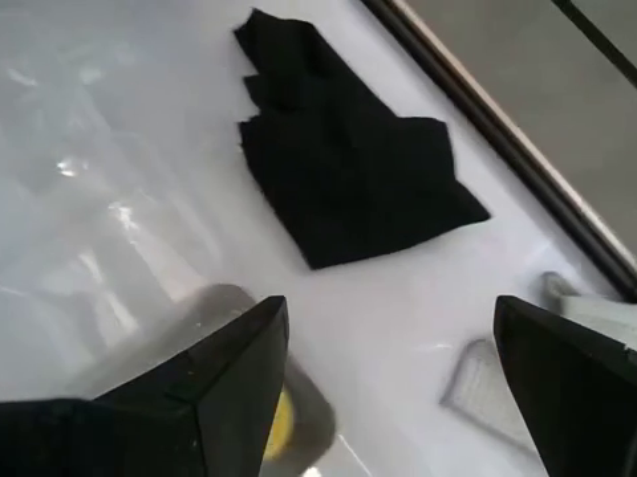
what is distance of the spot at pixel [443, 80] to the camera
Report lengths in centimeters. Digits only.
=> 44.9
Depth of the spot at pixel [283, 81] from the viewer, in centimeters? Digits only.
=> 39.7
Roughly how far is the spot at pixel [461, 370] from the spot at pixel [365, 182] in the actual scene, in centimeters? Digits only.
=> 18.9
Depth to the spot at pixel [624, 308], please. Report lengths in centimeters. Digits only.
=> 36.5
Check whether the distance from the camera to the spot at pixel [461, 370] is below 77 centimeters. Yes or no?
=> Yes
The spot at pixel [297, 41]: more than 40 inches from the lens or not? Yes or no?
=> No
